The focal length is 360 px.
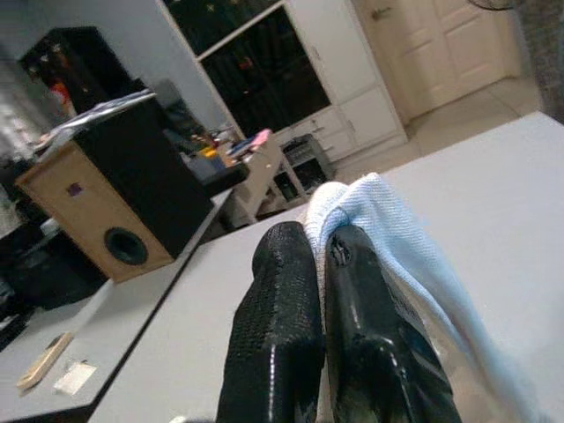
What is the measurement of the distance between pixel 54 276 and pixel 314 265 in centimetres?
112.4

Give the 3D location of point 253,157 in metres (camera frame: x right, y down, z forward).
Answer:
(-0.112, -0.209, 1.336)

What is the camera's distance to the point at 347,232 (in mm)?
86

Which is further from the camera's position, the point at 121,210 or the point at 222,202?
the point at 222,202

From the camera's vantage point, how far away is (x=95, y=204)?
840 millimetres

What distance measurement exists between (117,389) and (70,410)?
10.5 cm

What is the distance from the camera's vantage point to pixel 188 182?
99.7 centimetres

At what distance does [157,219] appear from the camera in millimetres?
863

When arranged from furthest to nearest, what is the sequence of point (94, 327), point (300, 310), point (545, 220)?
point (94, 327) → point (545, 220) → point (300, 310)

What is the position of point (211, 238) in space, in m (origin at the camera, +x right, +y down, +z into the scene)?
(-0.199, 0.069, 1.002)

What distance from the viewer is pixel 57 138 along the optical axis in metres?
0.811

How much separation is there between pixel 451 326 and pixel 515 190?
43.4cm

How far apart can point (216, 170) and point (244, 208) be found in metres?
0.158

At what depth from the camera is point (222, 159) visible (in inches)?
47.72

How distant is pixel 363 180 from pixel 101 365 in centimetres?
72.6

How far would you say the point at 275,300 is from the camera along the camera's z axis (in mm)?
63

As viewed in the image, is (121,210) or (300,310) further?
(121,210)

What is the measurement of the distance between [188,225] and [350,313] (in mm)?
923

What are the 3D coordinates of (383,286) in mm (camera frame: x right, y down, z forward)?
(19, 14, 67)

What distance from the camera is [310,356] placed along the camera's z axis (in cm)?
6.0

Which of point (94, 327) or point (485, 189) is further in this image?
point (94, 327)

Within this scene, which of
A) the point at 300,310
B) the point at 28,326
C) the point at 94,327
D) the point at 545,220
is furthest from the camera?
the point at 28,326

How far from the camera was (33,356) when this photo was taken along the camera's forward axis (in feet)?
2.803
